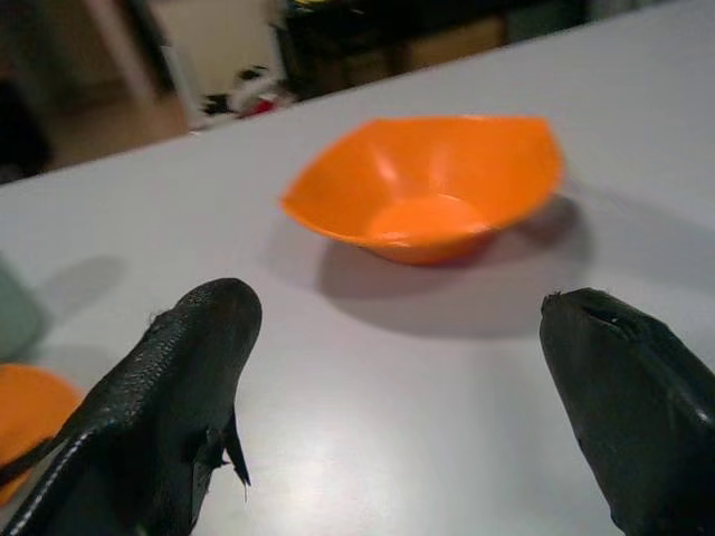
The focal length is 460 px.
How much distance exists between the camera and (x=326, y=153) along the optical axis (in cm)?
36.5

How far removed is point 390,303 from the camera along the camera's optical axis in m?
0.289

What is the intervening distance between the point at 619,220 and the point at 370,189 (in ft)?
0.596

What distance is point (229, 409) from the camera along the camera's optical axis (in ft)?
0.285

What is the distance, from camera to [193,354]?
7.0 cm

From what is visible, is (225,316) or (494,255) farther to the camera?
(494,255)

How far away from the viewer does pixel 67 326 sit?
339mm

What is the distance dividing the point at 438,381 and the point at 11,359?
0.963 feet

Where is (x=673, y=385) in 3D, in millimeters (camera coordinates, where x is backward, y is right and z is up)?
(-63, 43, -16)

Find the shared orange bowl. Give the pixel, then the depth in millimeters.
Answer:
[430,184], 374 millimeters

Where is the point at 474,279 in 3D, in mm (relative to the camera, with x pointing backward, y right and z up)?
(-292, 70, -7)

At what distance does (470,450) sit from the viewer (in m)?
0.199

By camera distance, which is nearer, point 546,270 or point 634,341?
point 634,341

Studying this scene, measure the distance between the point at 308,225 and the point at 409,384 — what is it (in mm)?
112

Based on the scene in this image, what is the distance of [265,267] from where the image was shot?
1.136 feet

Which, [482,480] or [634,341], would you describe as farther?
[482,480]

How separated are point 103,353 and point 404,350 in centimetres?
20.6

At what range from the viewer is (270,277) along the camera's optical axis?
334 millimetres
